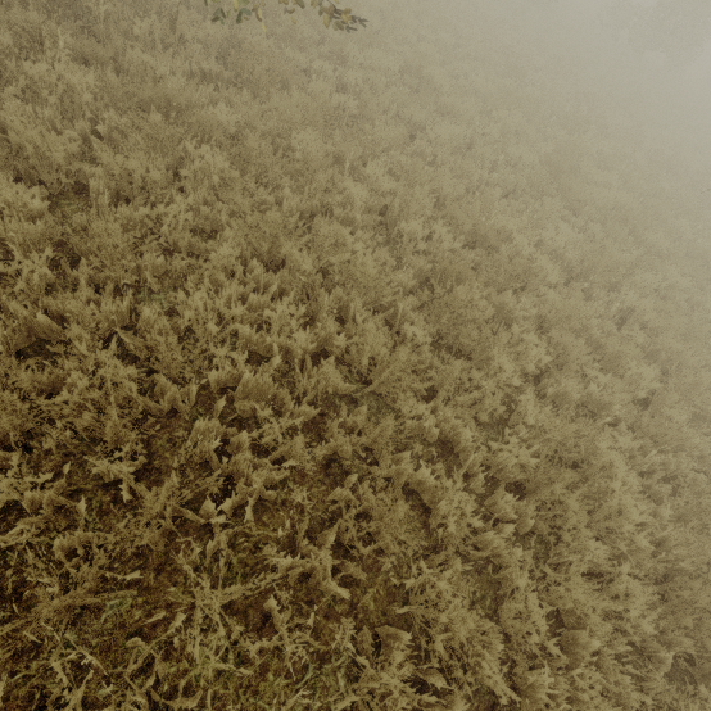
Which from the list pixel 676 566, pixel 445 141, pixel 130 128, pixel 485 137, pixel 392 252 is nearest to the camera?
pixel 676 566

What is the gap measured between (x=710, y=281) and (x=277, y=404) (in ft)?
31.7

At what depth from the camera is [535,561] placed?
3.73 metres

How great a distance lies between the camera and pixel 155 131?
15.8 feet

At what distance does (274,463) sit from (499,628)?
90.1 inches

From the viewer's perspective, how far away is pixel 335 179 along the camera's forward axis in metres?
5.60

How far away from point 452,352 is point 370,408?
1.48 meters

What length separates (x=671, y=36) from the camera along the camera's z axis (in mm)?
18879

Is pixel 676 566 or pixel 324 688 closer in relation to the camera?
pixel 324 688

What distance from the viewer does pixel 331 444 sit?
357 cm

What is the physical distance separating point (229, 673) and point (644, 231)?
10.2 meters

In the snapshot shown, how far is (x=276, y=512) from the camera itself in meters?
3.36

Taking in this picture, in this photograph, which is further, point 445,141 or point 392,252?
point 445,141

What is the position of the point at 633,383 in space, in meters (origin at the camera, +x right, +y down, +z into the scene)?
(3.78, 0.38, 5.37)

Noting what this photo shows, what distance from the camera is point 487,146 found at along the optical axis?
7.72 metres

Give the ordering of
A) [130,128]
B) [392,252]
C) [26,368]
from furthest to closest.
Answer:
[392,252] > [130,128] > [26,368]

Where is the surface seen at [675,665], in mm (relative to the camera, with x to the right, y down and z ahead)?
(2978, 2877, 3634)

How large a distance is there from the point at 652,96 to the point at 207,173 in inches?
812

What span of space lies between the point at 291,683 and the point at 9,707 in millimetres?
1559

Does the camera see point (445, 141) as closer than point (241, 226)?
No

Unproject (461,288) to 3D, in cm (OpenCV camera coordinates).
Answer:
(121, -77, 461)

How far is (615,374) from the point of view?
5.61 meters

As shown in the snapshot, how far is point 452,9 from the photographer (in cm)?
1352
